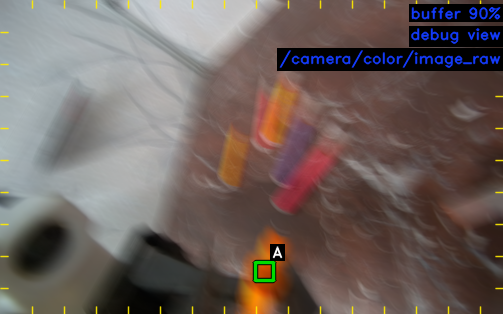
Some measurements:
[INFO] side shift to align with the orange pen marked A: Right: 0.3 inches
